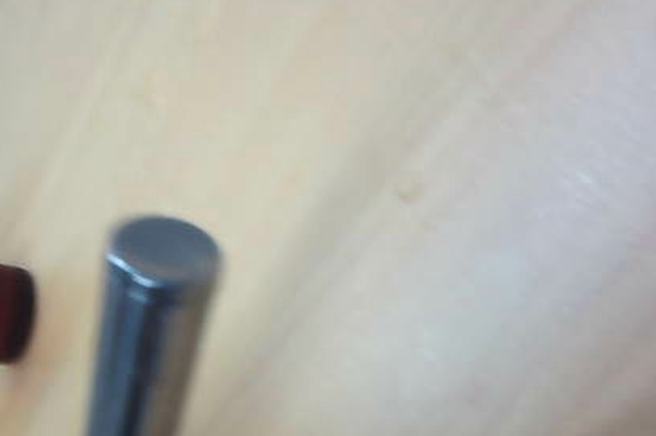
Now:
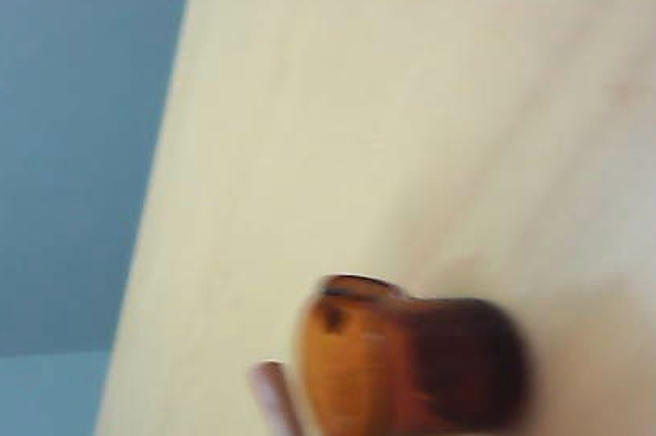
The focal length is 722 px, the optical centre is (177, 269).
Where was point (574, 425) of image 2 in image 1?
[45, 350]
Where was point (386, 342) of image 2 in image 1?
out of view
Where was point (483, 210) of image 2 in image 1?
[28, 210]
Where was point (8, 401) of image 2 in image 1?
out of view
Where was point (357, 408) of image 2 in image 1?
out of view
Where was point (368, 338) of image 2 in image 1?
out of view
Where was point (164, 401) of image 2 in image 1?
out of view
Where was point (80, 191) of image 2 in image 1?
out of view
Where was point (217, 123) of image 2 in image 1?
out of view
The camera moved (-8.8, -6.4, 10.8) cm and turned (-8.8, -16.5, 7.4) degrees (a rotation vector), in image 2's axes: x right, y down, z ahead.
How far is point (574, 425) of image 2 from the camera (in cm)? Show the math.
Same point in image 1: (45, 350)
Lens distortion: small
With the camera's turn undone = (45, 350) rotated by (8.8, 16.5, -7.4) degrees = (259, 241)
Shift in x = 259 - 574 = -315 px
Pixels from centre = 259 - 177 = 82 px
Depth = (focal length * move right - pixels from centre * move ahead) / shift = (722 * (-8.8) - 82 * 10.8) / (-315) = (-6353.6 - 885.6) / (-315) = -7239.2 / (-315) = 23.0 cm
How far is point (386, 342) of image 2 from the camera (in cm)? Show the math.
Same point in image 1: out of view, so can't triangulate
Estimated depth: about 23.3 cm
